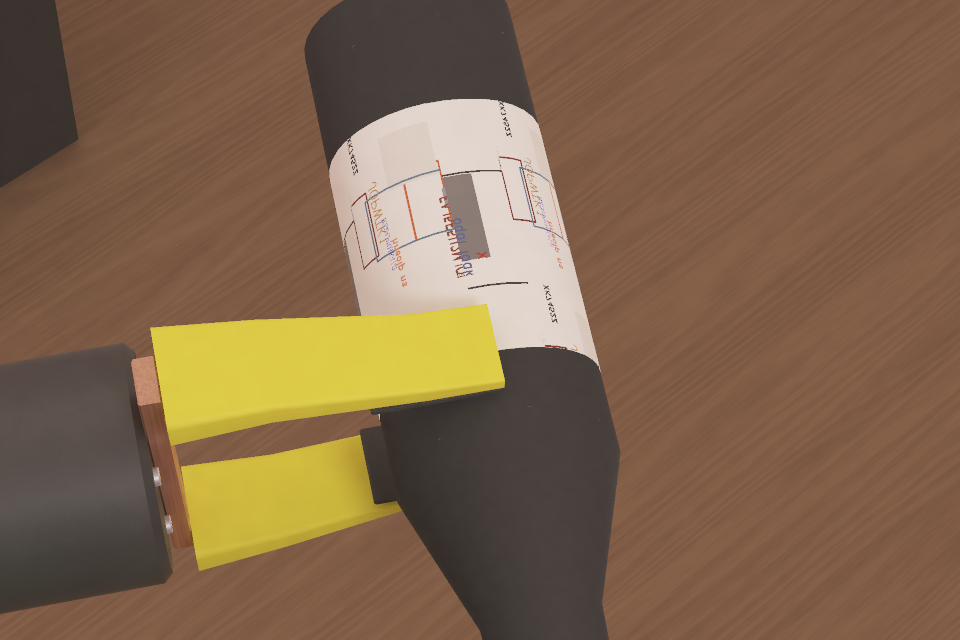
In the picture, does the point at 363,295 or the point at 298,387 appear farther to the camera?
the point at 363,295

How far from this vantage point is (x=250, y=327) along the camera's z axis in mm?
601

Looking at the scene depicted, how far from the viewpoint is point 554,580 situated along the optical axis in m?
0.609

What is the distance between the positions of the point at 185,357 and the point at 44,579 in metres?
0.070

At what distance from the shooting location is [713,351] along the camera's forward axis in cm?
213.4

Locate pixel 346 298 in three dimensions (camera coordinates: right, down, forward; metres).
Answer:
(-0.119, -0.019, 2.163)

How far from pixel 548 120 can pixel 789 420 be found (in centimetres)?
39.8

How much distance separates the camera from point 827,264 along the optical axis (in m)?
2.196

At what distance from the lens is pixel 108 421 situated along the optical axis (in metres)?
0.607

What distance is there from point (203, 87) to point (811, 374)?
2.111ft

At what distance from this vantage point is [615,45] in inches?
92.87

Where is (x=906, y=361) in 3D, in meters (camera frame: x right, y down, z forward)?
(0.373, 0.036, 2.131)

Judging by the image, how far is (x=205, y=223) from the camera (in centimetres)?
221.3

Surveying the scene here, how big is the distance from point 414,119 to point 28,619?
1383mm

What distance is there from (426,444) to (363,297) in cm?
5.1

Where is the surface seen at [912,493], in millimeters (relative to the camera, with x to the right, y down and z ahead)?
(363, 146, 2046)

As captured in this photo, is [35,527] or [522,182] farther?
[522,182]

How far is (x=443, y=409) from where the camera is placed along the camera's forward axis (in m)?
0.618

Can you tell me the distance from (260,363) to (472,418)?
5.6cm

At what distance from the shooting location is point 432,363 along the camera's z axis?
0.609 m
